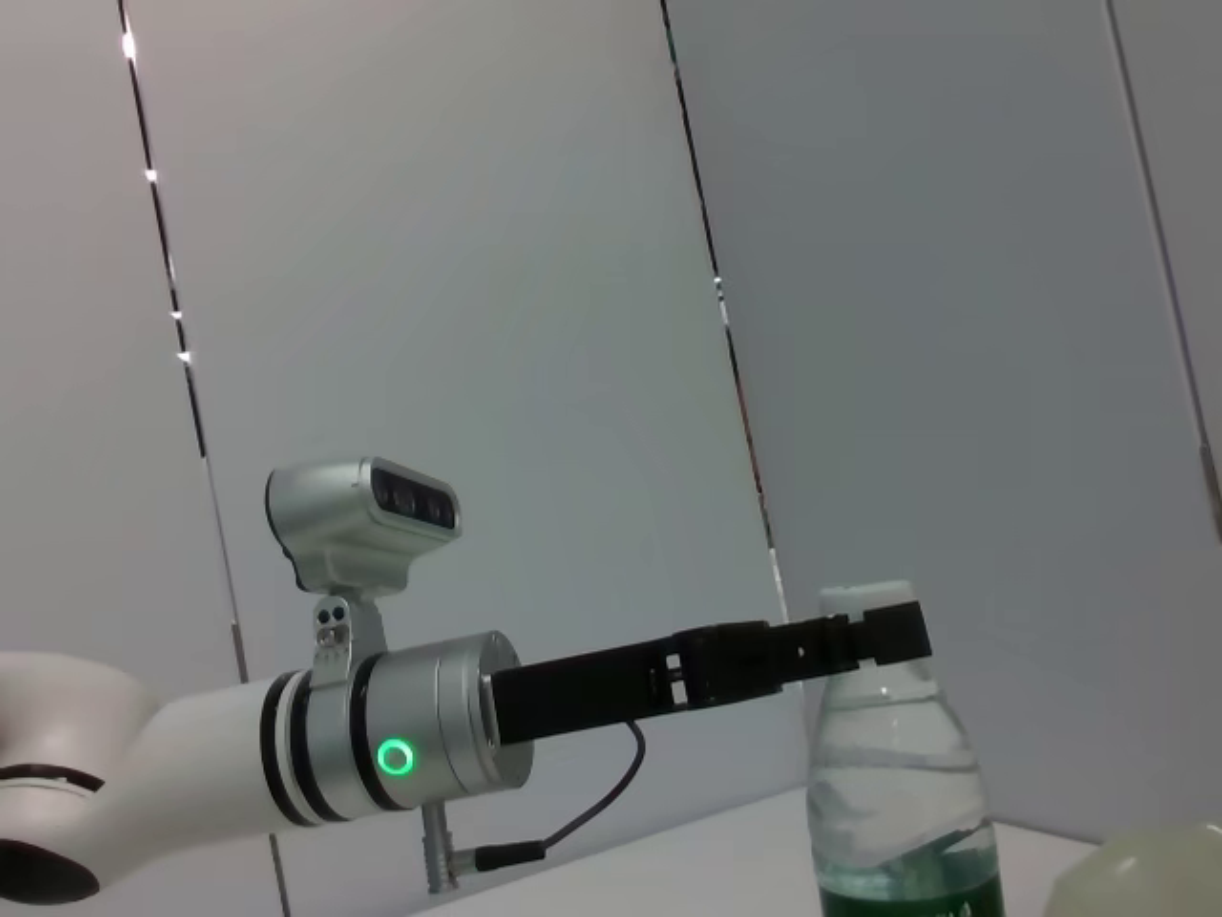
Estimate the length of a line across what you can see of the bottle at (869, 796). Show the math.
Actual span ≈ 5.8 cm
Edges: (808, 804), (983, 783)
Apparent span = √((983 - 808)² + (804 - 783)²) = 176 px
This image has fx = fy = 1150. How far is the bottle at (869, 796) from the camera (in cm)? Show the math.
Depth = focal length × actual span / apparent span = 1150 × 5.8 / 176 = 37.9 cm
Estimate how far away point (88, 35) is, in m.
0.766
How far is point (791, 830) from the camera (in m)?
0.802
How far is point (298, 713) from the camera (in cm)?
39.1
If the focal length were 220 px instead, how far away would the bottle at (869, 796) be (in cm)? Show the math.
Depth = focal length × actual span / apparent span = 220 × 5.8 / 176 = 7.2 cm
